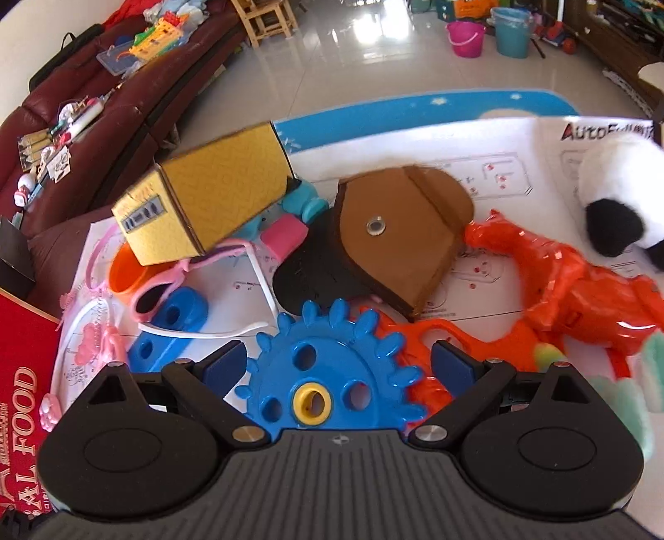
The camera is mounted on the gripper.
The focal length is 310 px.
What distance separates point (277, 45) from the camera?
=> The depth of point (277, 45) is 1850 mm.
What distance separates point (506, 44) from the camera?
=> The depth of point (506, 44) is 1063 mm.
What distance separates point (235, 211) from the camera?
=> The depth of point (235, 211) is 173 mm.
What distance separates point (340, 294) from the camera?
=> The depth of point (340, 294) is 198 mm.
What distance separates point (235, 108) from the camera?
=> The depth of point (235, 108) is 1403 mm.
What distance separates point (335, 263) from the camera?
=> The depth of point (335, 263) is 208 mm.
